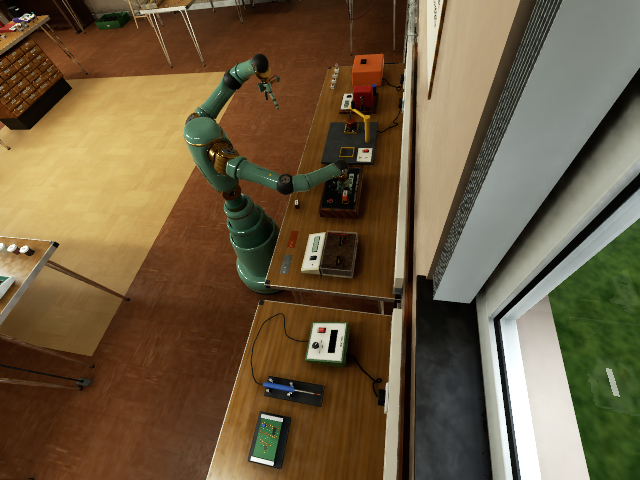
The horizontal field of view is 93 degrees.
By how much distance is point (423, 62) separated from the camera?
5.087 ft

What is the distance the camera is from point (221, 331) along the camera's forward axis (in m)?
2.10

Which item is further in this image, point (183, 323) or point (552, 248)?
point (183, 323)

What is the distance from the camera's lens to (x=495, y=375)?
2.102ft

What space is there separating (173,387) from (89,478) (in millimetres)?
602

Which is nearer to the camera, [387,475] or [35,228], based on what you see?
[387,475]

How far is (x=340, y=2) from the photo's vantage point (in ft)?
15.68

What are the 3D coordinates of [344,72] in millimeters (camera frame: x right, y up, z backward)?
(182, 1246, -2264)

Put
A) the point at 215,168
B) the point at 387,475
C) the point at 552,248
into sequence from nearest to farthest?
the point at 552,248, the point at 387,475, the point at 215,168

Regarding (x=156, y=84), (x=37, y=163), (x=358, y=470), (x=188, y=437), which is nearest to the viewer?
(x=358, y=470)

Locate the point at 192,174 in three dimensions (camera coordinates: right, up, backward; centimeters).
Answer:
(-127.7, 65.6, -304.8)

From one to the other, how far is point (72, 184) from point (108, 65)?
8.829 ft

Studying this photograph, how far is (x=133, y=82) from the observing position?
431.3 cm

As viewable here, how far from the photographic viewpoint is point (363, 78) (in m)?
2.06

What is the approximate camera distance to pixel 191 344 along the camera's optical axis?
2.08 metres

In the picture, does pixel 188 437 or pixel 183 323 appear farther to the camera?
pixel 183 323

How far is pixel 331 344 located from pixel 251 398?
364 mm

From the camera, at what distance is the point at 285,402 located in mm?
1115

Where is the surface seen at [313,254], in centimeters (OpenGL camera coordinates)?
(-3.0, -6.6, -138.9)

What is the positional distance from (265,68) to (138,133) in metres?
3.11

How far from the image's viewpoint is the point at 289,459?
40.13 inches

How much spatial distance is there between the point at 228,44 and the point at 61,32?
4018mm

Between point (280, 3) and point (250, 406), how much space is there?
6081 millimetres
